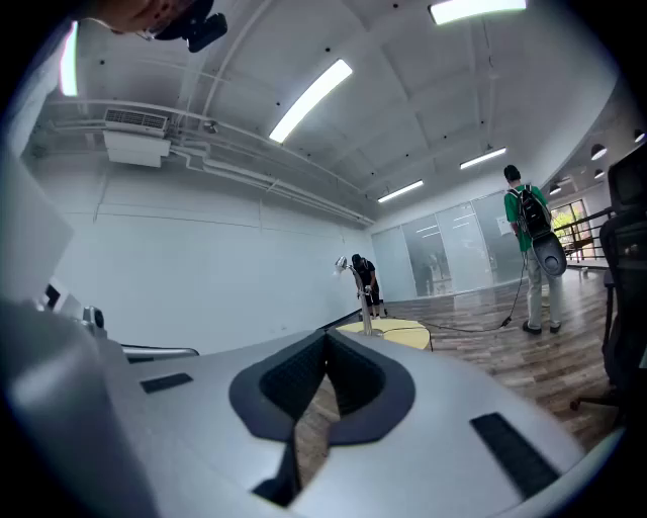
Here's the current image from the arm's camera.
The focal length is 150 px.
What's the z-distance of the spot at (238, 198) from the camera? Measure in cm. 262.4 cm
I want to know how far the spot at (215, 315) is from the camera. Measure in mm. 1914 mm
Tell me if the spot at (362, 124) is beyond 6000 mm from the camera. nope
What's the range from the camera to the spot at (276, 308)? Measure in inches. 104.4 in
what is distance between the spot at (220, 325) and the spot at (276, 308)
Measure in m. 1.002 m
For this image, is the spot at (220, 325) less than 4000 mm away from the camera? yep
